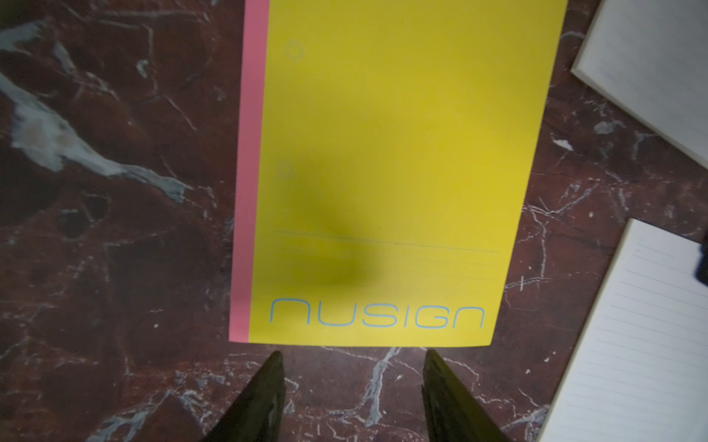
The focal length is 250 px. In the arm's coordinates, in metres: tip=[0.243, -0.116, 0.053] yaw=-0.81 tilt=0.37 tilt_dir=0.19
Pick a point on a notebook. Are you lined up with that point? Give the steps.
Notebook: pixel (392, 109)
Where the gripper would land: (338, 308)
Gap right in the image ≈ 0.027 m
Gap up in the image ≈ 0.095 m
Image right, in the arm's axes = (cos(yaw), sin(yaw)) = (cos(-0.81), sin(-0.81)) = (0.689, -0.724)
Image up, in the arm's axes = (-sin(yaw), cos(yaw)) = (0.724, 0.689)
Move = gap right * image right + gap up * image up = 0.027 * (0.689, -0.724) + 0.095 * (0.724, 0.689) = (0.087, 0.046) m
Target = tip + move = (0.243, -0.116) + (0.087, 0.046) = (0.330, -0.070) m
Distance to move = sqrt(0.087^2 + 0.046^2) = 0.098 m
Lined up (within 0.02 m)? 0.098 >= 0.02, so no
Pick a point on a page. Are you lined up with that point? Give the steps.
Page: pixel (642, 59)
Where the gripper would land: (338, 308)
Gap right in the image ≈ 0.172 m
Gap up in the image ≈ 0.127 m
Image right, in the arm's axes = (cos(yaw), sin(yaw)) = (cos(-0.81), sin(-0.81)) = (0.689, -0.724)
Image up, in the arm's axes = (-sin(yaw), cos(yaw)) = (0.724, 0.689)
Move = gap right * image right + gap up * image up = 0.172 * (0.689, -0.724) + 0.127 * (0.724, 0.689) = (0.210, -0.037) m
Target = tip + move = (0.243, -0.116) + (0.210, -0.037) = (0.453, -0.153) m
Distance to move = sqrt(0.210^2 + (-0.037)^2) = 0.213 m
Lined up (within 0.02 m)? 0.213 >= 0.02, so no
